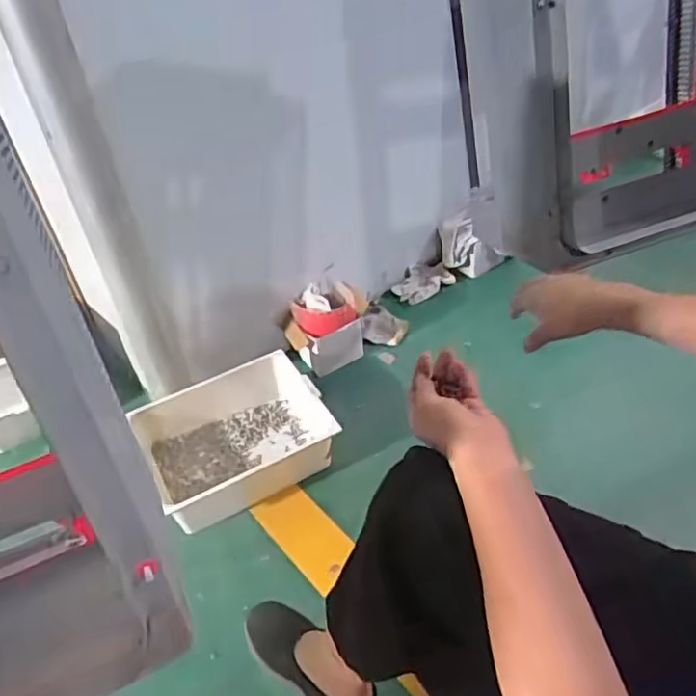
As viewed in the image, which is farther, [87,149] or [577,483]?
[577,483]

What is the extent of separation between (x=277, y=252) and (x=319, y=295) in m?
0.16

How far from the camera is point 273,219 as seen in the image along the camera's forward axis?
4.628ft

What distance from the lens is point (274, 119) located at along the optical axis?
125.9cm

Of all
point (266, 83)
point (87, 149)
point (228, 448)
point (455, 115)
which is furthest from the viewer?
point (455, 115)

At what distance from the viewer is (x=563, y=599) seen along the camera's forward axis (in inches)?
16.45

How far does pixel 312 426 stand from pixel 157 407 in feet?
1.04

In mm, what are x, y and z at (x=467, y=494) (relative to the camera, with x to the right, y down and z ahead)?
(91, 112, 476)

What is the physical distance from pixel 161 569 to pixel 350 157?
118.4 cm

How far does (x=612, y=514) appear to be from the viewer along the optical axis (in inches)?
49.59

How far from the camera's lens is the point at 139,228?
1.23 meters

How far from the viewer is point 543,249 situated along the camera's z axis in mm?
852

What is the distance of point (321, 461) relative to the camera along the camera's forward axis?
3.960 feet

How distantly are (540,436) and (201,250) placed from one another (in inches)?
31.98

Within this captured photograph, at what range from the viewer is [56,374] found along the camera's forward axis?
0.36 meters

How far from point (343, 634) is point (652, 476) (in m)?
0.84

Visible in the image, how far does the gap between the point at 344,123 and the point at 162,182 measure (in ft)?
1.42

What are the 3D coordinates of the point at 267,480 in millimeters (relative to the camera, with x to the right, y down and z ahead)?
(-149, 246, 1155)

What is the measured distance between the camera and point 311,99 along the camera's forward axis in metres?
1.28

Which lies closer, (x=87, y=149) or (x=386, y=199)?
(x=87, y=149)

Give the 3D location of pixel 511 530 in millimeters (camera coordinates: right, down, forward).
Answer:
(120, 134, 458)

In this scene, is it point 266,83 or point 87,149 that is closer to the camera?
point 87,149

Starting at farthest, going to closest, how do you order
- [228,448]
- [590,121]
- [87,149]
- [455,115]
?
[590,121] → [455,115] → [228,448] → [87,149]
